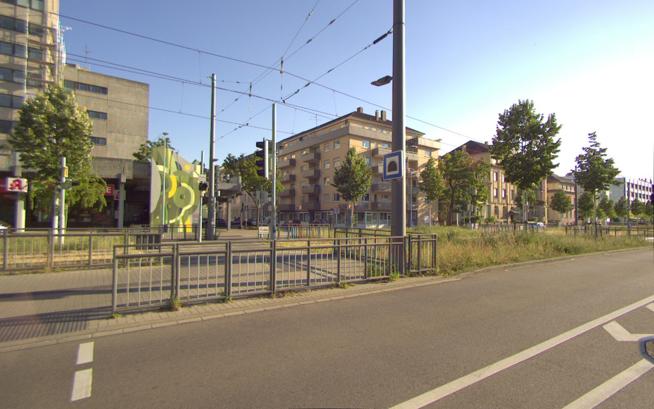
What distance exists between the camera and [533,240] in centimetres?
1431

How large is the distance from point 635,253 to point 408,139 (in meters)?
47.4

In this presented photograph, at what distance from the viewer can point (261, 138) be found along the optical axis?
10100mm

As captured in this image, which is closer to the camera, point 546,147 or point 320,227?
point 546,147

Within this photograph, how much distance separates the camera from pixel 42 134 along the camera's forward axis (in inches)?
544

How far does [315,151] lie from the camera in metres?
57.6

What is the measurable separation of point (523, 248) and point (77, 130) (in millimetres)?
18915

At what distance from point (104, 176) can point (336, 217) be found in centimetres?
3197

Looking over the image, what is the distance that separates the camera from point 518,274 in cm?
836

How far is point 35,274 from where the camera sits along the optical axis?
6.96 m

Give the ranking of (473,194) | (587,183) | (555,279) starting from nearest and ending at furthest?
(555,279) → (587,183) → (473,194)

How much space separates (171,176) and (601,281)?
3503 centimetres

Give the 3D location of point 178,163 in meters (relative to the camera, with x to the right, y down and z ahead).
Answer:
(-15.55, -4.34, 34.69)

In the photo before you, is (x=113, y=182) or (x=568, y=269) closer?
(x=568, y=269)

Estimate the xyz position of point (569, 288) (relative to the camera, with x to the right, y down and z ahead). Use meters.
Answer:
(4.93, 1.61, 6.89)

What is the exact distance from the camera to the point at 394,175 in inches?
307

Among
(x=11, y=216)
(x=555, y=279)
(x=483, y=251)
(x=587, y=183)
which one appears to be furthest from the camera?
(x=11, y=216)

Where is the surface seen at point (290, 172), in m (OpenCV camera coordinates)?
(-7.53, -6.31, 64.52)

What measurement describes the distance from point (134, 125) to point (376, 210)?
39.2m

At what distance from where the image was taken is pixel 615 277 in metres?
8.24

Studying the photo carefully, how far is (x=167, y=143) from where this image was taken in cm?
4164

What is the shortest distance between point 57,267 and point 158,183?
93.6 feet

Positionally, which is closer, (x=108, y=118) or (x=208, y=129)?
(x=208, y=129)
